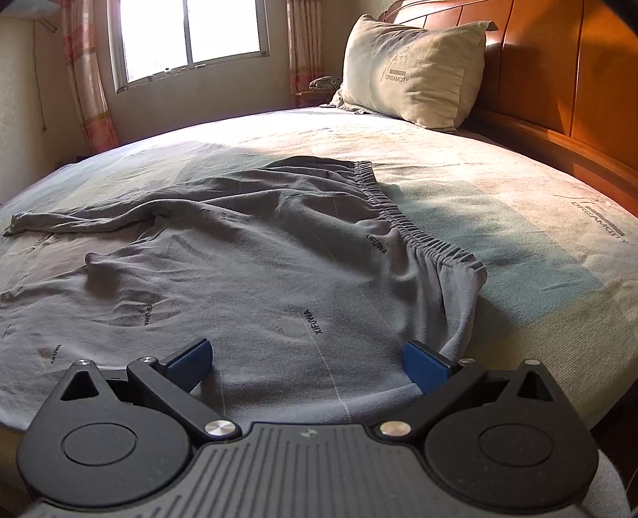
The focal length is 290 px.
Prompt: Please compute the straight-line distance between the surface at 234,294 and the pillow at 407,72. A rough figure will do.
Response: It comes to 784 millimeters.

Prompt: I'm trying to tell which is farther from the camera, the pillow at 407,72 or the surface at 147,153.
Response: Probably the surface at 147,153.

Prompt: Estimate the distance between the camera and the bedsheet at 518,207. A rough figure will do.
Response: 266 millimeters, roughly.

